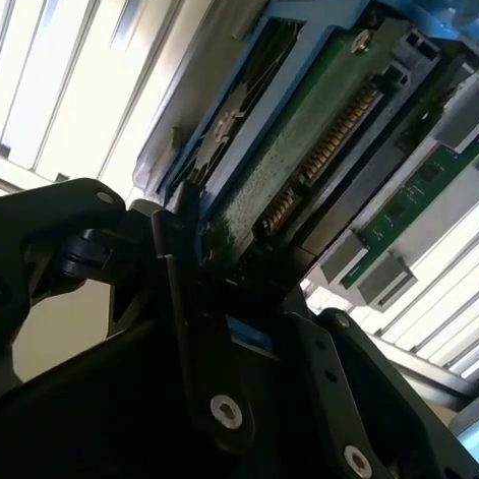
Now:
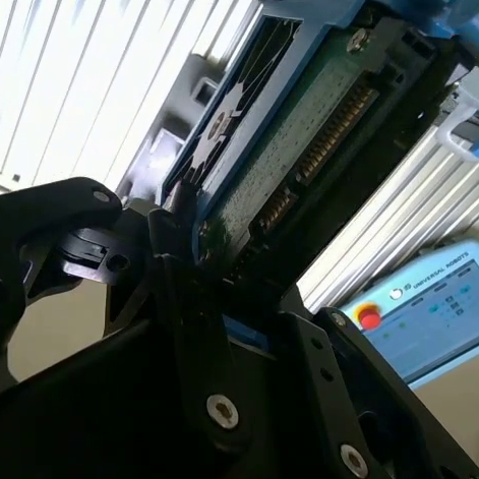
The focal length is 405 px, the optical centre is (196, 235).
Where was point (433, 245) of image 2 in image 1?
out of view
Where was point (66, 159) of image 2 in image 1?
[34, 80]
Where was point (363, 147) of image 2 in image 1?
moved
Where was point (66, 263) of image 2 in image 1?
moved
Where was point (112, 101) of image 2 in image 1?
out of view
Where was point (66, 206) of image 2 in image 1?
on the gripper
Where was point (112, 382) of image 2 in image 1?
on the gripper
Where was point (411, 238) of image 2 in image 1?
out of view
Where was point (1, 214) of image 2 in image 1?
on the gripper
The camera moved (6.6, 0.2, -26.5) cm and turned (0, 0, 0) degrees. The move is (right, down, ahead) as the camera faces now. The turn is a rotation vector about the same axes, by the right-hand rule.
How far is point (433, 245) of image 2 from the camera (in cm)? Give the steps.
Same point in image 1: out of view, so can't triangulate
Estimated depth ~ 54.9 cm
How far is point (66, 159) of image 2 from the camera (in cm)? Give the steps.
Same point in image 1: (34, 80)
Lens distortion: small
Corrected for the turn = (34, 80) rotated by (0, 0, 0) degrees = (34, 80)
Disparity in y = 80 - 159 = -79 px
Pixels from centre = 80 - 235 = -155 px
Depth = (focal length * move down - pixels from centre * move ahead) / disparity = (405 * 0.2 - (-155) * (-26.5)) / (-79) = (81 - 4107.5) / (-79) = -4026.5 / (-79) = 51.0 cm
